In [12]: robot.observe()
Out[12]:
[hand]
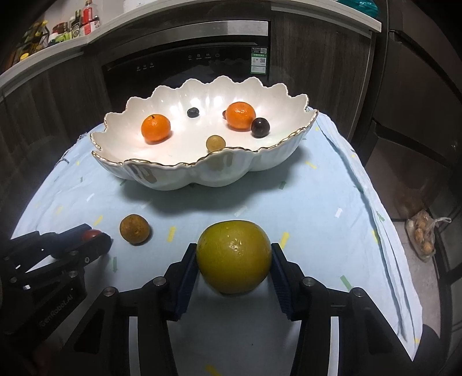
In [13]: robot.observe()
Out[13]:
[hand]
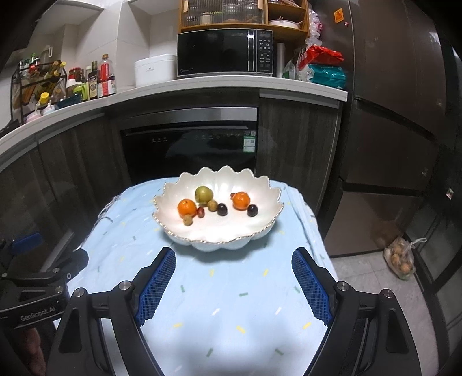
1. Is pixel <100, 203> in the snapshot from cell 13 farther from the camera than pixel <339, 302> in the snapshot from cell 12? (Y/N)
Y
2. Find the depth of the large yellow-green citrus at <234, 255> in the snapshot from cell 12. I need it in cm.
approximately 8.8 centimetres
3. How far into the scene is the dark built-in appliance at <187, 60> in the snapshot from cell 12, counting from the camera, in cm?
approximately 40.3 centimetres
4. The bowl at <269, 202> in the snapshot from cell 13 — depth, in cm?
approximately 41.1 centimetres
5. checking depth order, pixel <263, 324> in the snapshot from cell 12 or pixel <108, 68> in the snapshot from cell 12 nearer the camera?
pixel <263, 324> in the snapshot from cell 12
